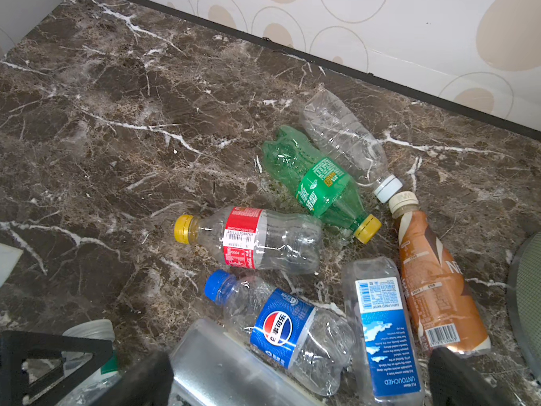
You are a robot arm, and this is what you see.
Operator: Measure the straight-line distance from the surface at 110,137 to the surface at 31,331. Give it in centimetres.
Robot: 24.0 cm
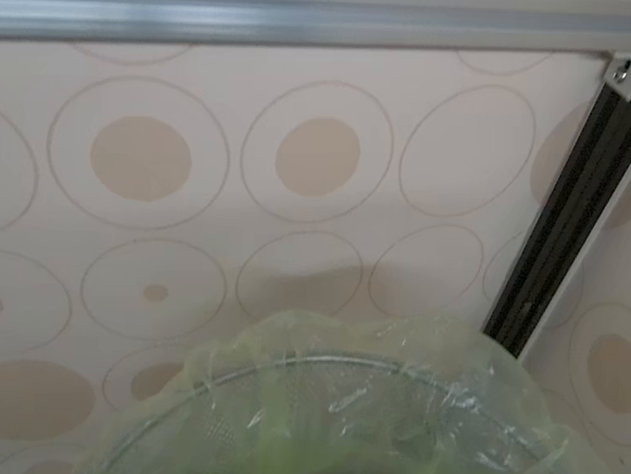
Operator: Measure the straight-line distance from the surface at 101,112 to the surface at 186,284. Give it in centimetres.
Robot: 14.4 cm
